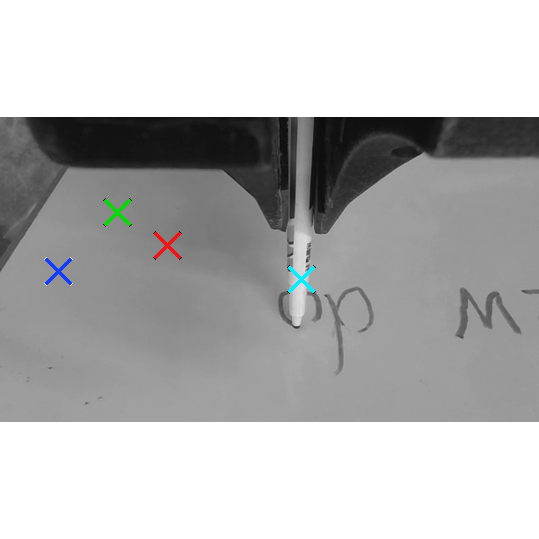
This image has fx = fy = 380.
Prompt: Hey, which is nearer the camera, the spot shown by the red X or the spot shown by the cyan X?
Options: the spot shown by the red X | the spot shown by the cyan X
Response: the spot shown by the cyan X

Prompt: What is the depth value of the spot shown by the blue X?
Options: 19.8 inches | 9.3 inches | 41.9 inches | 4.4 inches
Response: 9.3 inches

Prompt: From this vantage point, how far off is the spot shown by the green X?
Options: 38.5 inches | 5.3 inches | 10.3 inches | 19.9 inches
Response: 10.3 inches

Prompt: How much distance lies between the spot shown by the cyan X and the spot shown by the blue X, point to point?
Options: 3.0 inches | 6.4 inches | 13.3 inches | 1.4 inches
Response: 6.4 inches

